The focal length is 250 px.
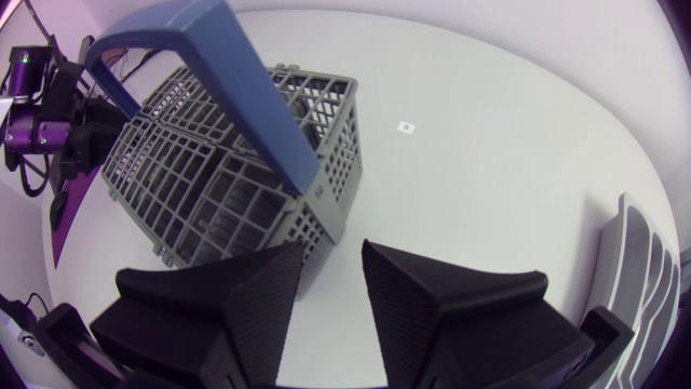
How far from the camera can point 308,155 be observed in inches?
4.23

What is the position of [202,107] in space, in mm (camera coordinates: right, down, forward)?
(-104, -58, 165)

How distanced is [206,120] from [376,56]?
0.909 ft

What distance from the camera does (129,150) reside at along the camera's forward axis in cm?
15.8

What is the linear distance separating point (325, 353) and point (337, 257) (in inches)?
3.58

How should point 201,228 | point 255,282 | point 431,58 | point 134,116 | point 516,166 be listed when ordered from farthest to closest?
1. point 431,58
2. point 516,166
3. point 134,116
4. point 201,228
5. point 255,282

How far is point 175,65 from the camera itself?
18.80 inches

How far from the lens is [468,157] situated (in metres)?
0.237

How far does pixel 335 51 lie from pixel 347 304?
35.5cm

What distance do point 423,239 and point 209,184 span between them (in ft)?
0.589

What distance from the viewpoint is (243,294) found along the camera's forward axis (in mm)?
48

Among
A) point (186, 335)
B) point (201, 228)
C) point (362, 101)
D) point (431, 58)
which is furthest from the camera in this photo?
point (431, 58)

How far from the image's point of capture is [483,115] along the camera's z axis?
0.258m

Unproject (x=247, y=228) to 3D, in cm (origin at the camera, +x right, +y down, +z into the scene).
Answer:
(-4.3, 2.3, 11.4)

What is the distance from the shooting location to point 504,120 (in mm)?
250

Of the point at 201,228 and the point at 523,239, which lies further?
the point at 523,239

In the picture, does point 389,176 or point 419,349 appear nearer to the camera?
point 419,349

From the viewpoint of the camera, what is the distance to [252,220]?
115mm

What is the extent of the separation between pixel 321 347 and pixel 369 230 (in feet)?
0.384

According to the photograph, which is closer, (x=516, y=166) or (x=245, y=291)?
(x=245, y=291)

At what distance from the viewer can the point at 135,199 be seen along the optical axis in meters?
0.129

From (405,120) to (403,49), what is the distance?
154 mm

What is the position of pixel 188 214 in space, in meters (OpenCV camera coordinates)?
(-0.084, 0.019, 0.122)
